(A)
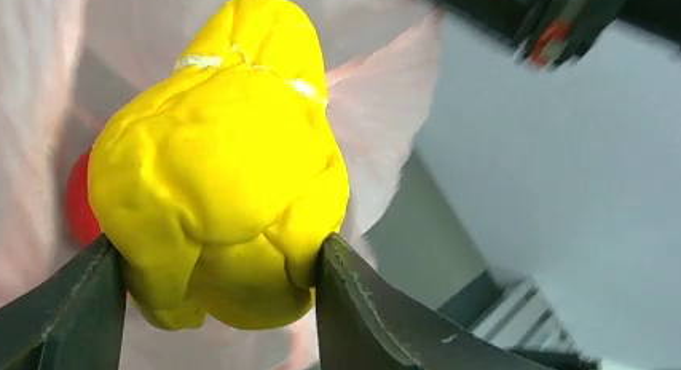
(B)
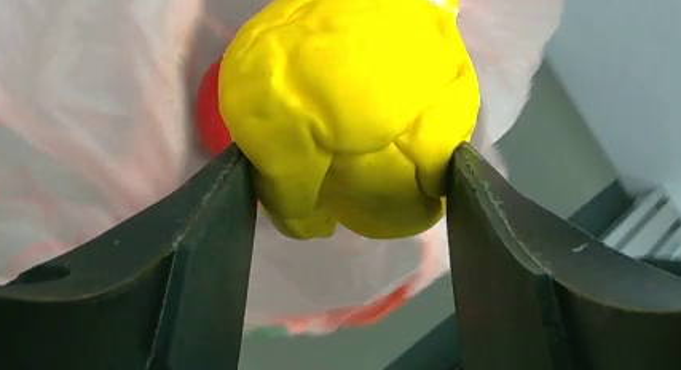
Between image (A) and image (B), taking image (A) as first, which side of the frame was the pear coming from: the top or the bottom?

the bottom

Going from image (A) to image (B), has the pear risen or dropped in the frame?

risen

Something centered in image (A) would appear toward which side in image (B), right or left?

right

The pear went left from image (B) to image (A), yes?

yes

